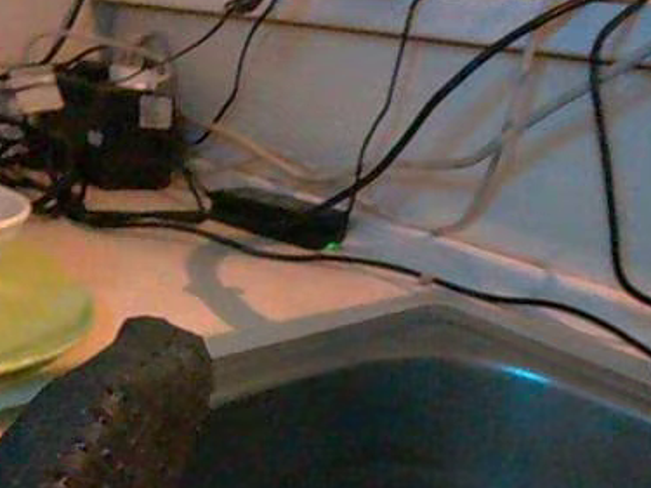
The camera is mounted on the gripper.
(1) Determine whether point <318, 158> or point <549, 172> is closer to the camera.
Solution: point <549, 172>
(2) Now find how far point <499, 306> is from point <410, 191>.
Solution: 13.2 cm
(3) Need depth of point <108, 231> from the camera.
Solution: 61.2 cm
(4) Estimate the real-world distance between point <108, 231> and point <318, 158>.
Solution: 19.9 cm
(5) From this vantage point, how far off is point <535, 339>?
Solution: 47.8 cm
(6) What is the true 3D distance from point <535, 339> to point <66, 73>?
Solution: 58.0 cm
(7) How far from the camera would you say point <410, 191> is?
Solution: 60.4 cm
